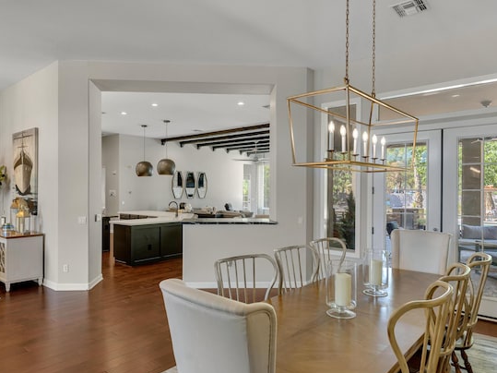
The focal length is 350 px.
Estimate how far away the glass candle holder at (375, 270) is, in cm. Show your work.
Opposite edges: (375, 249), (375, 297)
Real size ≈ 31.7 cm
Size in the image = 297 − 249 = 48 px
Distance = focal length × real size / size in the image = 350 × 31.7 / 48 = 231.1 cm
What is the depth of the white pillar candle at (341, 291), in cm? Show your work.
Opposite edges: (343, 272), (343, 306)
Real size ≈ 18.0 cm
Size in the image = 306 − 272 = 34 px
Distance = focal length × real size / size in the image = 350 × 18.0 / 34 = 185.3 cm
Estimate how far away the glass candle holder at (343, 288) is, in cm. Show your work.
Opposite edges: (341, 268), (341, 319)
Real size ≈ 26.6 cm
Size in the image = 319 − 268 = 51 px
Distance = focal length × real size / size in the image = 350 × 26.6 / 51 = 182.5 cm
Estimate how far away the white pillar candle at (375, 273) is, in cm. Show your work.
Opposite edges: (376, 259), (376, 286)
Real size ≈ 17.5 cm
Size in the image = 286 − 259 = 27 px
Distance = focal length × real size / size in the image = 350 × 17.5 / 27 = 226.9 cm
